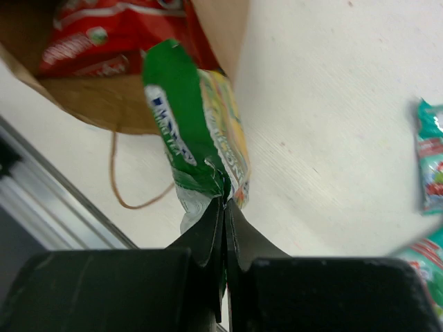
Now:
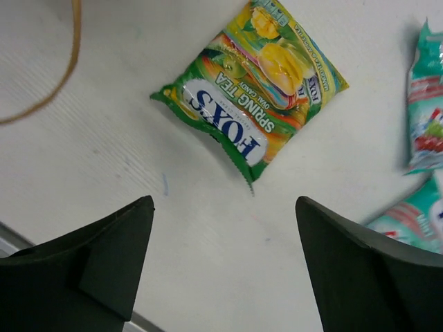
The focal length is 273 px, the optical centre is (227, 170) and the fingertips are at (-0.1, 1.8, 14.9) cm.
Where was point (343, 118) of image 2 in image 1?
[365, 169]
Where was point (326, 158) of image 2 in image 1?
[352, 199]
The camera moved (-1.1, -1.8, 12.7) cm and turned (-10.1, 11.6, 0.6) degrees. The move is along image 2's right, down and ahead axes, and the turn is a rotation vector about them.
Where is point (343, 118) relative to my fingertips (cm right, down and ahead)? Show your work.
Match in image 1: (365, 169)
Lens distortion: small
Without the rotation = (365, 169) rotated by (10.1, -11.6, -0.6) degrees = (302, 121)
Parallax in x = 302 - 343 = -41 px
Pixels from centre = 302 - 227 = 75 px
Depth = (focal length · move right - pixels from centre · move ahead) / parallax = (273 · (-1.1) - 75 · 12.7) / (-41) = (-300.3 - 952.5) / (-41) = -1252.8 / (-41) = 30.6 cm
Right of the camera = (x - centre x) · depth / focal length = (343 - 227) · 30.6 / 273 = 13.0 cm
Down from the camera = (y - centre y) · depth / focal length = (118 - 170) · 30.6 / 273 = -5.8 cm
From the fingertips = (right, down, depth) - fingertips = (13.0, -5.8, 30.6) - (-0.1, 1.8, 14.9) = (13.1, -7.6, 15.7) cm
Would the fingertips close on that exact spot? no
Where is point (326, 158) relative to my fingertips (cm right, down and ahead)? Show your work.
Match in image 1: (352, 199)
Lens distortion: small
Without the rotation = (352, 199) rotated by (10.1, -11.6, -0.6) degrees = (290, 149)
Parallax in x = 290 - 326 = -36 px
Pixels from centre = 290 - 227 = 63 px
Depth = (focal length · move right - pixels from centre · move ahead) / parallax = (273 · (-1.1) - 63 · 12.7) / (-36) = (-300.3 - 800.1) / (-36) = -1100.4 / (-36) = 30.6 cm
Right of the camera = (x - centre x) · depth / focal length = (326 - 227) · 30.6 / 273 = 11.1 cm
Down from the camera = (y - centre y) · depth / focal length = (158 - 170) · 30.6 / 273 = -1.3 cm
From the fingertips = (right, down, depth) - fingertips = (11.1, -1.3, 30.6) - (-0.1, 1.8, 14.9) = (11.2, -3.1, 15.7) cm
Would the fingertips close on that exact spot? no
